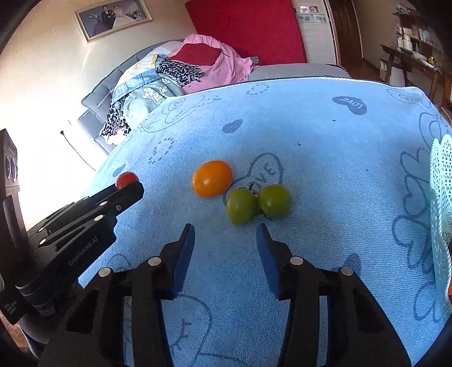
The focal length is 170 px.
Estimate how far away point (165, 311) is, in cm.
12.0
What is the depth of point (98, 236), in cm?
7.9
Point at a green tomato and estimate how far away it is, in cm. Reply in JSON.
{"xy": [273, 198], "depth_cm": 13.7}
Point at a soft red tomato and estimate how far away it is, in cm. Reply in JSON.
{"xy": [126, 179], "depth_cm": 15.4}
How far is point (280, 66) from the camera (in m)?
1.600
